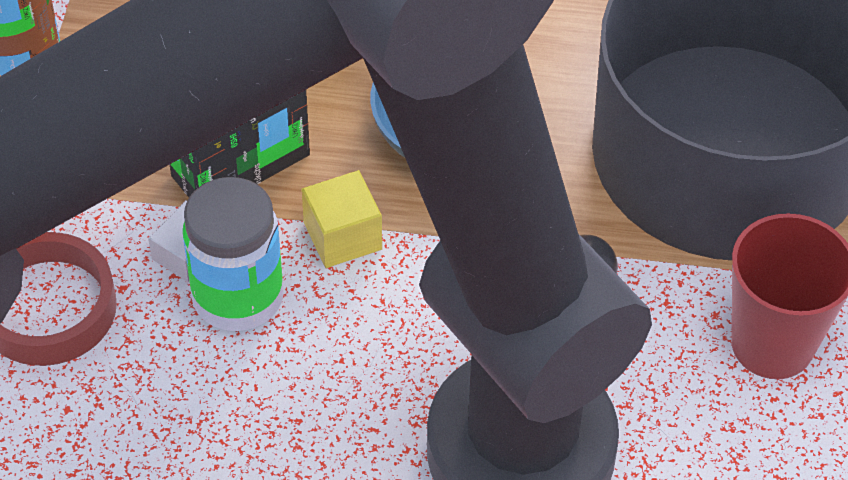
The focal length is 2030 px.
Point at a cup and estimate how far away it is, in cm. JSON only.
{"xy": [788, 280], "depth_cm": 133.6}
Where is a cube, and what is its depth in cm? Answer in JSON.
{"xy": [342, 219], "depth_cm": 135.3}
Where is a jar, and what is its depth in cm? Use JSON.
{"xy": [233, 254], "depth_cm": 127.8}
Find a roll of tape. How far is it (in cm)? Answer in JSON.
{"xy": [80, 332], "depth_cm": 132.0}
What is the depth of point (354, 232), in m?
1.360
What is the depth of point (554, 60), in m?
1.492
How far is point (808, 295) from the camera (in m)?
1.335
